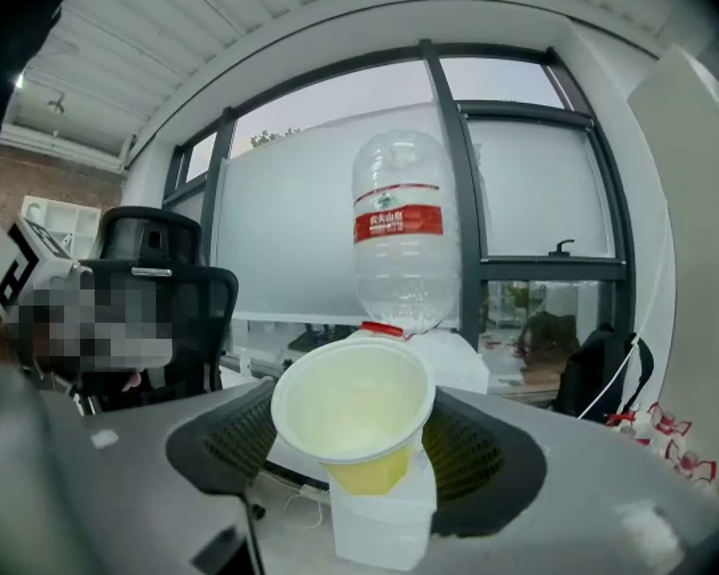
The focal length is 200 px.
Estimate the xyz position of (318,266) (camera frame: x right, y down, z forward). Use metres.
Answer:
(-0.215, -0.112, 1.035)

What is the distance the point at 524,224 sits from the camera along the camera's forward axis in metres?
0.734

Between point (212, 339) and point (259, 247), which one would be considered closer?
point (212, 339)

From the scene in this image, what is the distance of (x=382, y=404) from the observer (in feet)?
0.296

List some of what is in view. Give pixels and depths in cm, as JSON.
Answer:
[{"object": "dispenser", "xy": [455, 362], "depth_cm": 30.8}, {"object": "cup", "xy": [355, 412], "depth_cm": 9.1}]

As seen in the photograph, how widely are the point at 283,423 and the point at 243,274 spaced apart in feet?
4.421

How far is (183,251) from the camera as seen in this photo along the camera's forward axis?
441mm

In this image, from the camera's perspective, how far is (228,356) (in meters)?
1.269

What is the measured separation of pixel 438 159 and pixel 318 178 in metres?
0.845

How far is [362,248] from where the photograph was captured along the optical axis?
15.76 inches

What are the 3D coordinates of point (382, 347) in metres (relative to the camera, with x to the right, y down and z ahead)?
(0.011, 0.029, 0.096)

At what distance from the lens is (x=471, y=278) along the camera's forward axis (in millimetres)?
775

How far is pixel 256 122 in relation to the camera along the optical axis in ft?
3.933

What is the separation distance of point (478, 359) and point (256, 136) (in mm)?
1798

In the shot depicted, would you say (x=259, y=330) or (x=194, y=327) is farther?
(x=259, y=330)

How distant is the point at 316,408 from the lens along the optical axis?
8.7 cm

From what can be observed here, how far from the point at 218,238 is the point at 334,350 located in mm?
1606

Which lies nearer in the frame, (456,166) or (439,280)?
(439,280)
